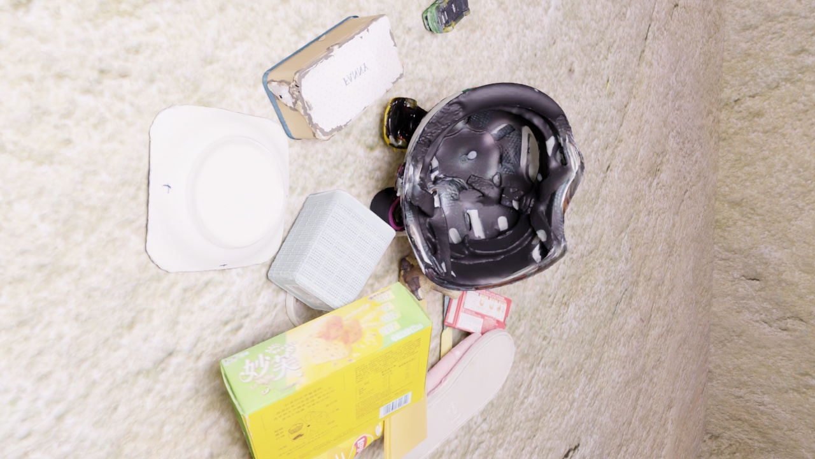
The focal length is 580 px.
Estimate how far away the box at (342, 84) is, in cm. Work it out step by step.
Opposite edges: (278, 117), (394, 40)
Real size ≈ 16.0 cm
Apparent size = sqrt((394 - 278)^2 + (117 - 40)^2) = 139 px
Distance from the camera = focal length * real size / apparent size = 580 * 16.0 / 139 = 66.8 cm
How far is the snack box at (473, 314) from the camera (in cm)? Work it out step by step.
Opposite edges: (445, 309), (509, 313)
Real size ≈ 10.7 cm
Apparent size = sqrt((509 - 445)^2 + (313 - 309)^2) = 64 px
Distance from the camera = focal length * real size / apparent size = 580 * 10.7 / 64 = 97.0 cm
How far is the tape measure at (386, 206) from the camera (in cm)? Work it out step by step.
Opposite edges: (394, 187), (394, 230)
Real size ≈ 5.7 cm
Apparent size = 230 - 187 = 43 px
Distance from the camera = focal length * real size / apparent size = 580 * 5.7 / 43 = 76.9 cm
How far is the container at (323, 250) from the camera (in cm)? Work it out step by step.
Opposite edges: (359, 202), (299, 300)
Real size ≈ 13.0 cm
Apparent size = sqrt((359 - 299)^2 + (300 - 202)^2) = 115 px
Distance from the camera = focal length * real size / apparent size = 580 * 13.0 / 115 = 65.6 cm
